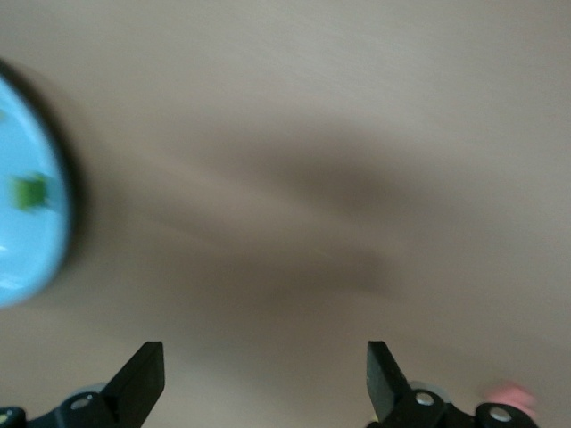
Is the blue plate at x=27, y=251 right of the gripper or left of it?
Left

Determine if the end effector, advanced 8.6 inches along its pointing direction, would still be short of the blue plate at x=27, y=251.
No

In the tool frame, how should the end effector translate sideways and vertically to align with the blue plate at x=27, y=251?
7.4 inches to the left / 1.1 inches up

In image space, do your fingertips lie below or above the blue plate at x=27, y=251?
Below

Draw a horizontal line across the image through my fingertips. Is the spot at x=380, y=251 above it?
Yes

